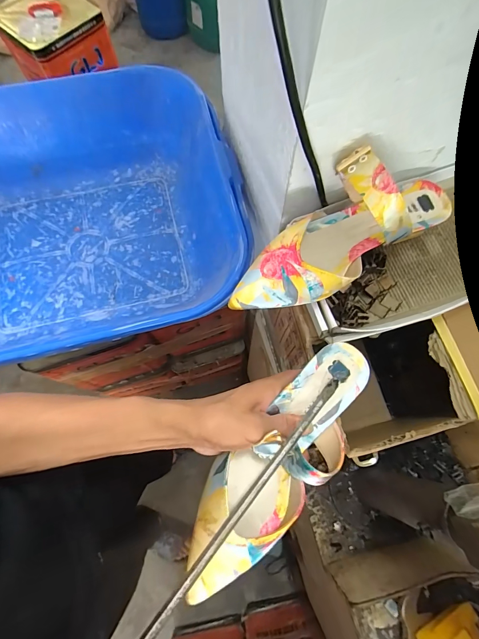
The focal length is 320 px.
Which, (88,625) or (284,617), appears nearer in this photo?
(88,625)

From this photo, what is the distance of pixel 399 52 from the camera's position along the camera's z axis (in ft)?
0.801

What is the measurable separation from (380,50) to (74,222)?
2.113ft

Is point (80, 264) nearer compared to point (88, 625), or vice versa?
point (88, 625)

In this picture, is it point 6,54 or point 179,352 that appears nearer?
point 179,352

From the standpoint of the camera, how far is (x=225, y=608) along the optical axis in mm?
1013

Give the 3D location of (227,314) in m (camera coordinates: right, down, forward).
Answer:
(-0.026, -0.012, 0.726)

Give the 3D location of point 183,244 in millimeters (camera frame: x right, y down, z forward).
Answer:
(-117, -156, 670)

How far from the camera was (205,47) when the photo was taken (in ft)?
5.951

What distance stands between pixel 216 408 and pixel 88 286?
18.36 inches

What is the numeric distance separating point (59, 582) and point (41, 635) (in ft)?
0.182

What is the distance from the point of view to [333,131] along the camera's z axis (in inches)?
11.78

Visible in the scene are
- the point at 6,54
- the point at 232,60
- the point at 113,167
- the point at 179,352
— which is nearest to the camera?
the point at 232,60

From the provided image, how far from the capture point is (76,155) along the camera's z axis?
692 mm

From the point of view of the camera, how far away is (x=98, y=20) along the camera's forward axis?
0.872 metres

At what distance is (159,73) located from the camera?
1.960 ft

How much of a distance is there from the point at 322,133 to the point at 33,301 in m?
0.598

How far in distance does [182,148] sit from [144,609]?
51.34 inches

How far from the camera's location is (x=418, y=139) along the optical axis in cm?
34.1

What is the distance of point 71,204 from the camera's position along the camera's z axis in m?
0.701

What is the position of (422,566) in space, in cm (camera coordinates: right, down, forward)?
(27.7, 37.3, 48.5)

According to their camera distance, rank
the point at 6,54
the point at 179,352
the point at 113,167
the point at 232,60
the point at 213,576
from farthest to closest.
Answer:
the point at 6,54 → the point at 179,352 → the point at 113,167 → the point at 232,60 → the point at 213,576

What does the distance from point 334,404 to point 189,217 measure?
0.506 m
